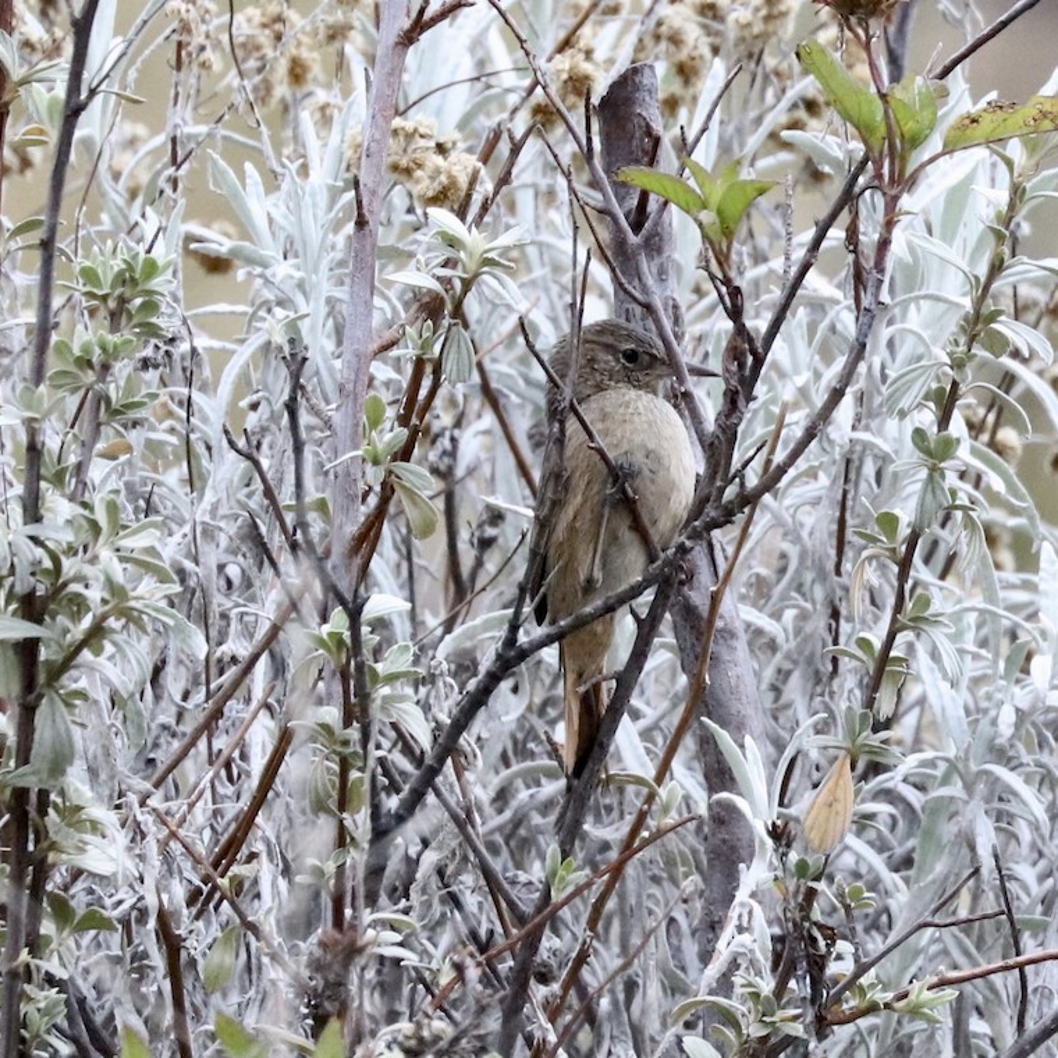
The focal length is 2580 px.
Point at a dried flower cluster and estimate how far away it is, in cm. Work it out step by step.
Pixel: (429, 163)
Edges: (352, 142), (469, 188)
Span in pixels = √((469 − 352)² + (188 − 142)²) = 126 px
True span ≈ 3.7 cm
Distance = focal length × true span ÷ span in pixels = 2580 × 3.7 ÷ 126 = 75.8 cm
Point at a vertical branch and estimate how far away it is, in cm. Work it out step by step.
Pixel: (696, 593)
Edges: (629, 73), (710, 948)
Span in pixels = √((710 − 629)² + (948 − 73)²) = 879 px
True span ≈ 26.3 cm
Distance = focal length × true span ÷ span in pixels = 2580 × 26.3 ÷ 879 = 77.2 cm
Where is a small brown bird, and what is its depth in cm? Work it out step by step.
Pixel: (602, 503)
Edges: (568, 771), (628, 326)
Span in pixels = √((628 − 568)² + (771 − 326)²) = 449 px
True span ≈ 15.5 cm
Distance = focal length × true span ÷ span in pixels = 2580 × 15.5 ÷ 449 = 89.1 cm
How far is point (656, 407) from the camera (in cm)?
90.1
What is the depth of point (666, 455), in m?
0.887
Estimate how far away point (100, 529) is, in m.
0.587
